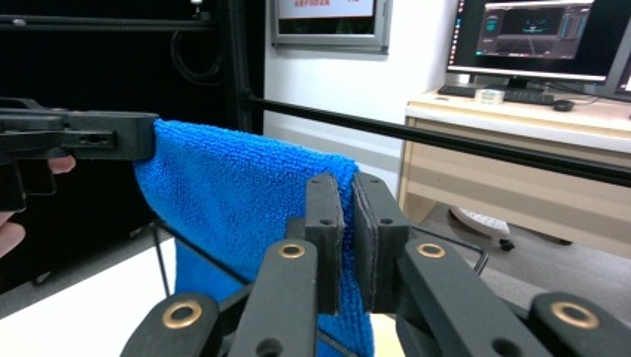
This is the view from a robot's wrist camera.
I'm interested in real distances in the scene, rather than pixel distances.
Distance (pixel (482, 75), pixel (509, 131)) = 52.0 cm
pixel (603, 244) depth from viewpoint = 107.0 cm
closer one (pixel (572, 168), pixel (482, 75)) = pixel (572, 168)
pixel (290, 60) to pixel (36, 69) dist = 97.8 cm
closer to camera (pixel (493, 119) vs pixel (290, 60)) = pixel (493, 119)
